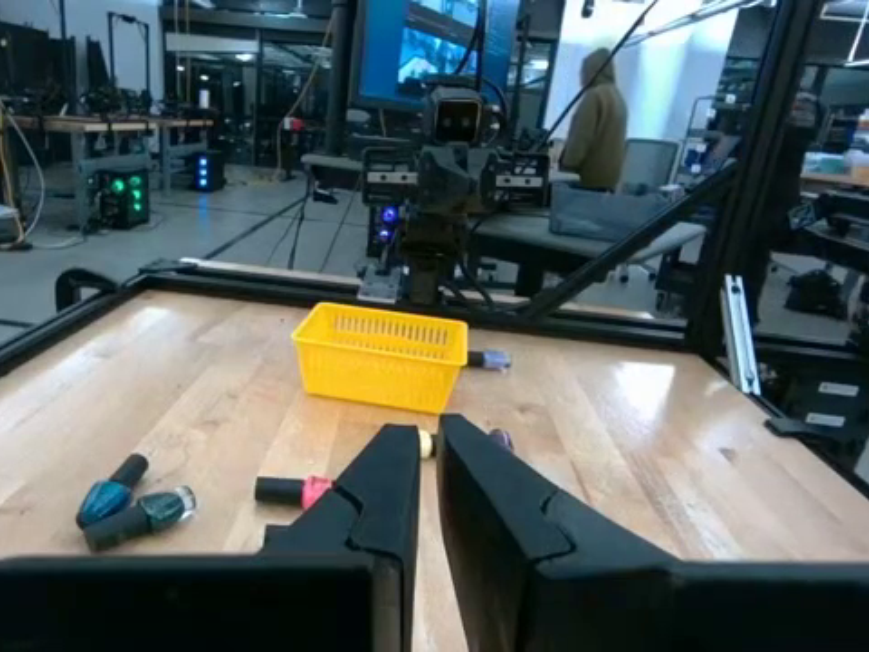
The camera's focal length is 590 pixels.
To center the black cap near (x=276, y=489) on the tool axis, the gripper moves 72 millimetres left and 168 millimetres down.
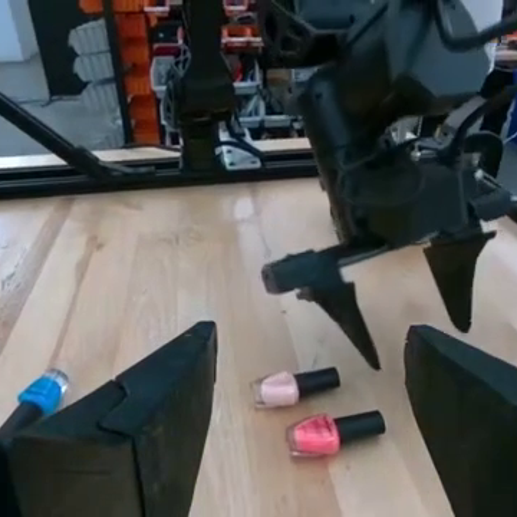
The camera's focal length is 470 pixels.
To center the nail polish bottle near (x=322, y=432) on the tool axis, the gripper moves 26 millimetres right and 144 millimetres down.
